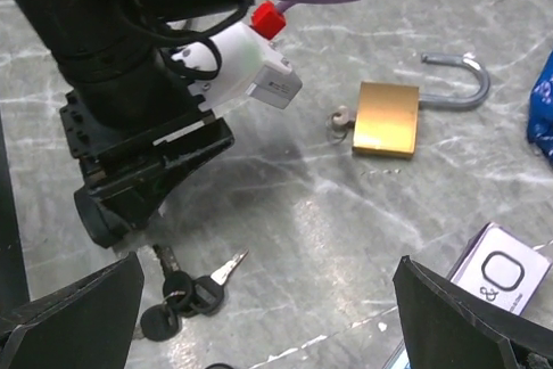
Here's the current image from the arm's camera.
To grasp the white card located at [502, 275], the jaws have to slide right.
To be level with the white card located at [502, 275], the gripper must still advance 7.8 centimetres.
